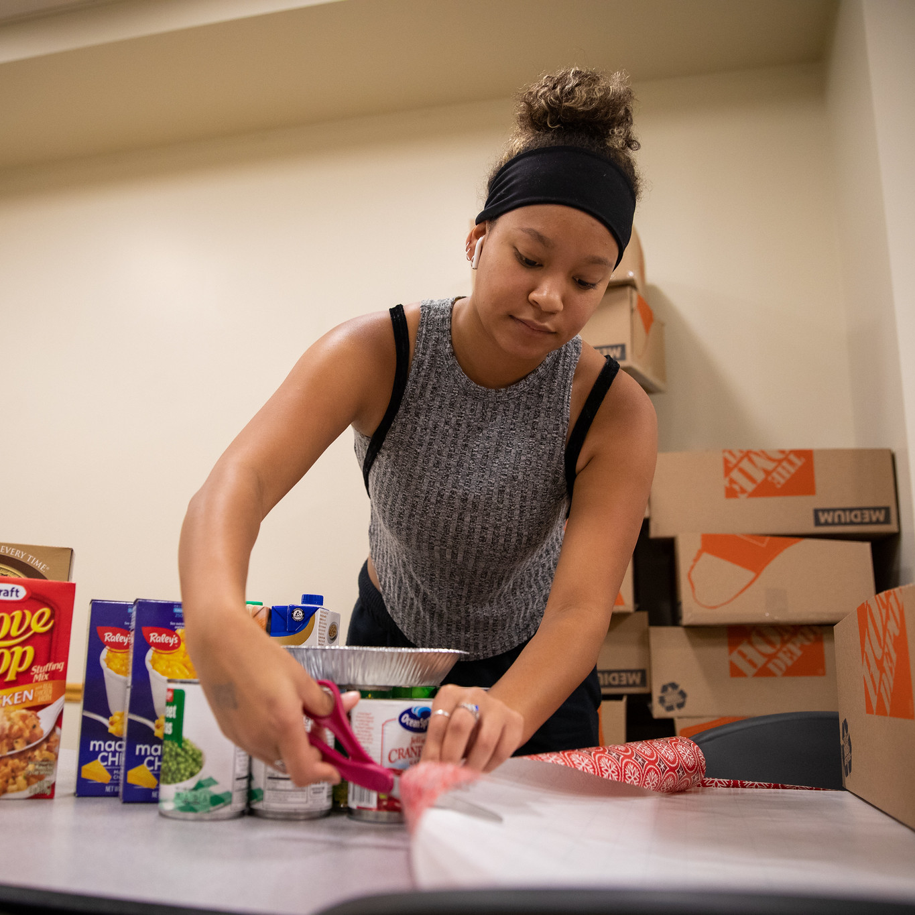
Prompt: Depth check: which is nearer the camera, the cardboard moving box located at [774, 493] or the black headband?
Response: The black headband

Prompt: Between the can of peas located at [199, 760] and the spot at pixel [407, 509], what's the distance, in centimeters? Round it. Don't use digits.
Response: Forty-seven centimetres

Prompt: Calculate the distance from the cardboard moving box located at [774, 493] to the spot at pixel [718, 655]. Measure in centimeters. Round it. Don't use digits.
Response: Thirty-six centimetres

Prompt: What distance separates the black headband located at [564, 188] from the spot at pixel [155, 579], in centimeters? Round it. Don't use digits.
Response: Two hundred sixteen centimetres

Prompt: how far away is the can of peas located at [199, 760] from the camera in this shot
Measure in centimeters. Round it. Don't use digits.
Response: Eighty centimetres

